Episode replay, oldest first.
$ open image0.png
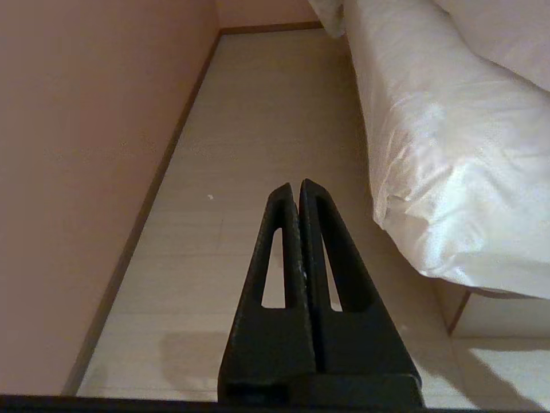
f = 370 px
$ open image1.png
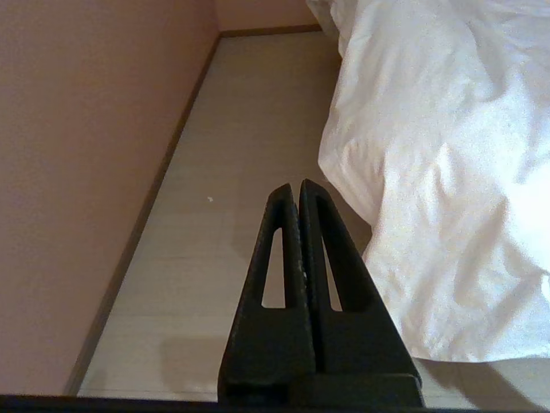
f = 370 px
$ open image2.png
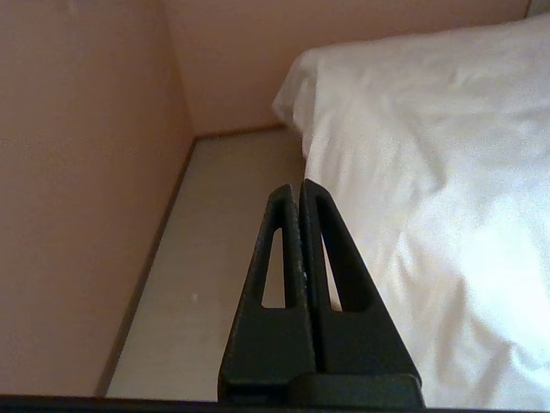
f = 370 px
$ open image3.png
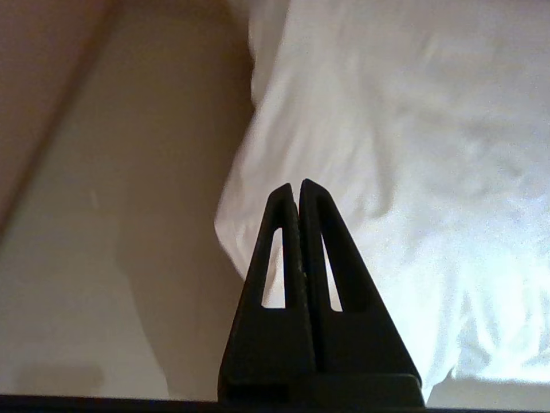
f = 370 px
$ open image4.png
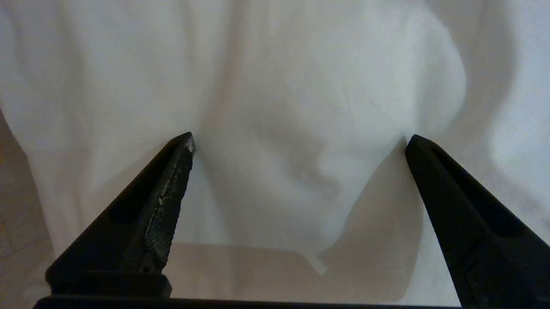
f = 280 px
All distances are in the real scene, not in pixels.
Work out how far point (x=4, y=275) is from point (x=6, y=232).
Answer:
The distance is about 3.3 inches.
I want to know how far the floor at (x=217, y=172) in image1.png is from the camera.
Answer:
Somewhere near 52.0 inches.
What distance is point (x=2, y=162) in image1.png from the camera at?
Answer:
Its depth is about 24.8 inches.
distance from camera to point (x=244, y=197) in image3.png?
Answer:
Around 22.8 inches.
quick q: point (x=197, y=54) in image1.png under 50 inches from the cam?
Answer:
nope
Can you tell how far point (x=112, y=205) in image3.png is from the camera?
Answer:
Looks like 43.2 inches.
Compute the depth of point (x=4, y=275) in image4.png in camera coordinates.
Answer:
Close to 21.3 inches.
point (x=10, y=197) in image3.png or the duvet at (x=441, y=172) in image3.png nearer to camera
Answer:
the duvet at (x=441, y=172) in image3.png
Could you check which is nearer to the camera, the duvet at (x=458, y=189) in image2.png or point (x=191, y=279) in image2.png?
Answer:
It's the duvet at (x=458, y=189) in image2.png.
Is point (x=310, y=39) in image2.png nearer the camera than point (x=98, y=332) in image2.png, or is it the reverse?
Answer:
Point (x=98, y=332) in image2.png is the nearer one.
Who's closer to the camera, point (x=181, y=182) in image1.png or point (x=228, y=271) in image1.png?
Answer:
Point (x=228, y=271) in image1.png sits closer.
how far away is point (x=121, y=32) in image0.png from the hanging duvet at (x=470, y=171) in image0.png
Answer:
approx 38.9 inches
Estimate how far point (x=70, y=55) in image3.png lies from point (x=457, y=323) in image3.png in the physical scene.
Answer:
Estimated: 57.0 inches.
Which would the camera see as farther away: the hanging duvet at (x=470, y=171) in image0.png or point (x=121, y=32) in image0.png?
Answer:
Looks like point (x=121, y=32) in image0.png.
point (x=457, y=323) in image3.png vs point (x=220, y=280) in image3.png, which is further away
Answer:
It's point (x=220, y=280) in image3.png.
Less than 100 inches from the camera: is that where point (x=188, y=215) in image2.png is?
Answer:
yep
